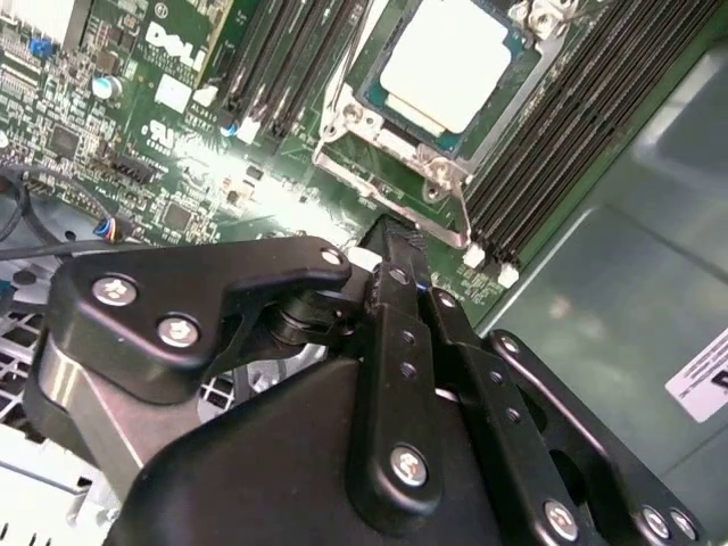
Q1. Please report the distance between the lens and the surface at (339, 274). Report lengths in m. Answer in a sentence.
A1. The surface at (339, 274) has a depth from the camera of 0.113 m.

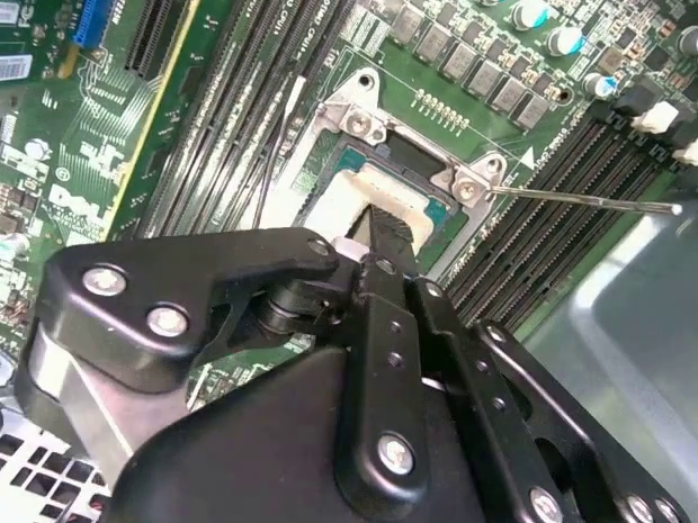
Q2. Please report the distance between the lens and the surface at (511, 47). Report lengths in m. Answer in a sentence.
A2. The surface at (511, 47) has a depth from the camera of 0.149 m.

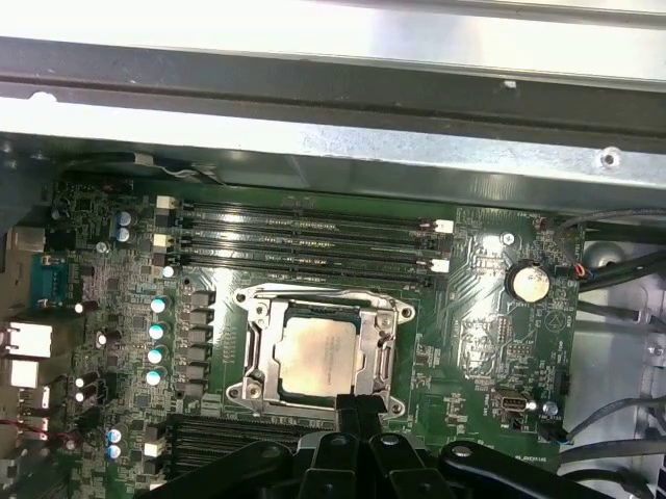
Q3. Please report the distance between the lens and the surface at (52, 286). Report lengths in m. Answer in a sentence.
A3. The surface at (52, 286) has a depth from the camera of 0.233 m.

